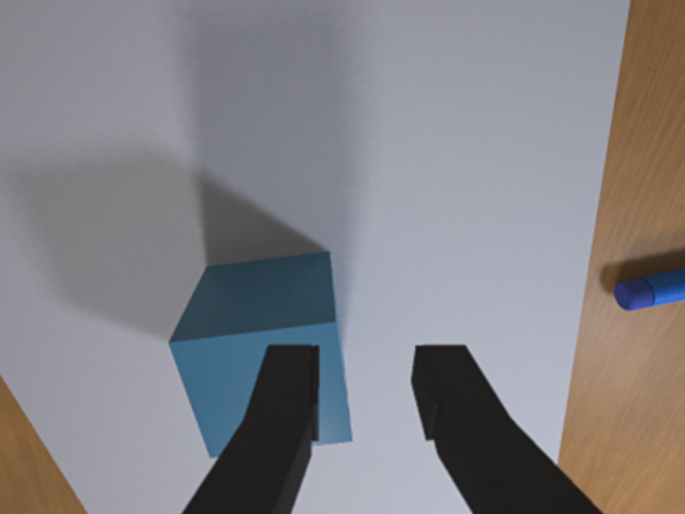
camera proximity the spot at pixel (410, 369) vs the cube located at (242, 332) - the cube located at (242, 332)
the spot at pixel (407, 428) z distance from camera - 24.9 centimetres
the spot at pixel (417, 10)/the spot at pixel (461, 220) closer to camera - the spot at pixel (417, 10)
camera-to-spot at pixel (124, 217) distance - 18.2 centimetres
